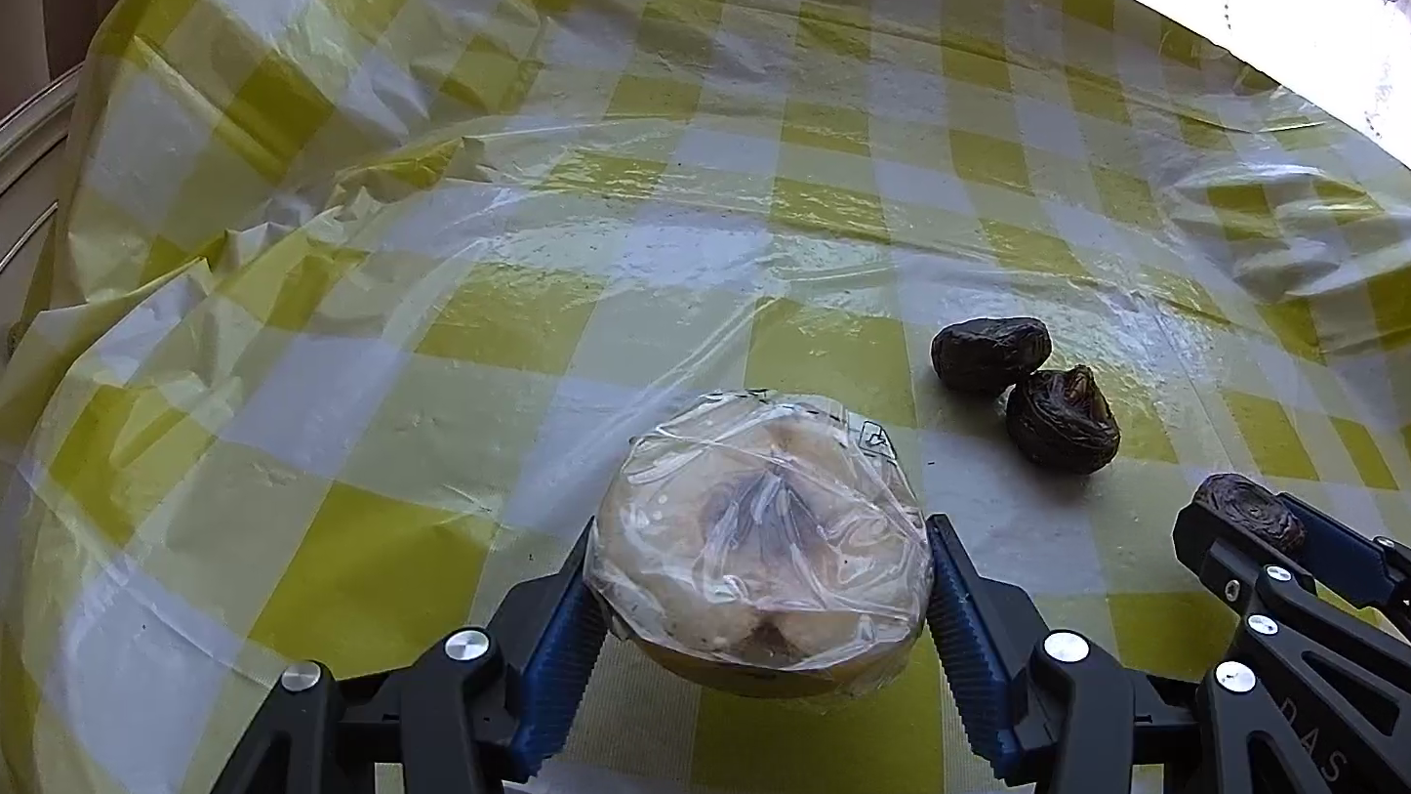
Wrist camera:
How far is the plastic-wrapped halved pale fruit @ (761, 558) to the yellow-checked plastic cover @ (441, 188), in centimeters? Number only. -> 26.0
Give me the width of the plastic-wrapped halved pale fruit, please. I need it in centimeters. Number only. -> 6.1
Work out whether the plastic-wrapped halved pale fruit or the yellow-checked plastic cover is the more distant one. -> yellow-checked plastic cover
